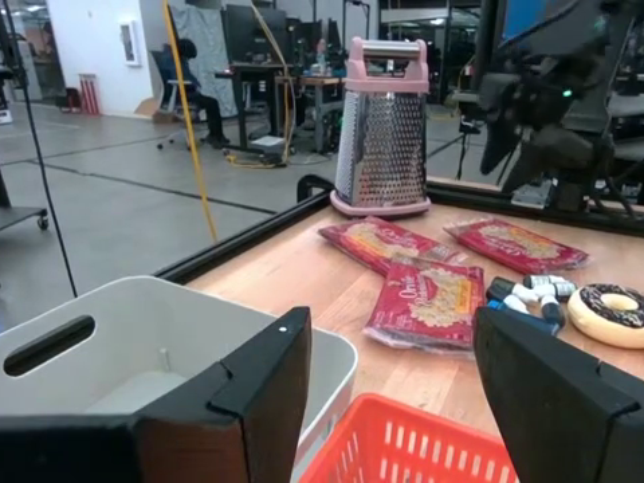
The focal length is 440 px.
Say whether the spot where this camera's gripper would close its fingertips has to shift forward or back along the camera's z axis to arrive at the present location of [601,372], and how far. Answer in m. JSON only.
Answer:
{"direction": "back", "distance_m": 0.041}

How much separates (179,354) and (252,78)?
4.537 m

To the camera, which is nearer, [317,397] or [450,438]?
[450,438]

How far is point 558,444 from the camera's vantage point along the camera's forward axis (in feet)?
0.223

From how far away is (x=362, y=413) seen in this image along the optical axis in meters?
0.235

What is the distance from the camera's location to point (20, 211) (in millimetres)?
2822

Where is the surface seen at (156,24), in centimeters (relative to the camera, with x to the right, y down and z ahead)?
(-215.7, -283.4, 583.1)

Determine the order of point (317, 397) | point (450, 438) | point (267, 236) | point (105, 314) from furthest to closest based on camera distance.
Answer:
point (267, 236)
point (105, 314)
point (317, 397)
point (450, 438)

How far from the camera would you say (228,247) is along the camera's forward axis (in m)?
0.544

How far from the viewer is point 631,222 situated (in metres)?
0.606

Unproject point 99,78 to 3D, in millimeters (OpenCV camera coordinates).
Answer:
(-3080, -2269, 6252)

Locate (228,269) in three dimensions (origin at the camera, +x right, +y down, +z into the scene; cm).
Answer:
(-10.9, 3.3, 52.2)

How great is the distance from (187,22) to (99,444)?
5.808 m

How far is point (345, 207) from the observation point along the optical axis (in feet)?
2.164

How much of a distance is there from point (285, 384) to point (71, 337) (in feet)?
0.920

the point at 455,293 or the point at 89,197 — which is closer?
the point at 455,293

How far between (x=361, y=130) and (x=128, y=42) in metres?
6.440

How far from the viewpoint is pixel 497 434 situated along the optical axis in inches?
11.26

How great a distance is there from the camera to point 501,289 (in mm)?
436

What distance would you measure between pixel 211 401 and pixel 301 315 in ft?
0.131

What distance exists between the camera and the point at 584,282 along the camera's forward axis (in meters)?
0.480

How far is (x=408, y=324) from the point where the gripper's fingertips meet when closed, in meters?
0.279

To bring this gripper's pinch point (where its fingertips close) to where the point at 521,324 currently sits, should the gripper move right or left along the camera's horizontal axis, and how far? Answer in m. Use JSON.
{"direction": "right", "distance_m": 0.025}

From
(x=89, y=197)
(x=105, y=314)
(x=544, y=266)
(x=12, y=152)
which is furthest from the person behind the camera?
(x=12, y=152)

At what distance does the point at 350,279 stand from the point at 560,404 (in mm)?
428

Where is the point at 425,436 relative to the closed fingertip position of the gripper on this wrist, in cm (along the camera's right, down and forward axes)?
(3.9, 8.6, 12.2)

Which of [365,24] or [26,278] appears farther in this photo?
[365,24]
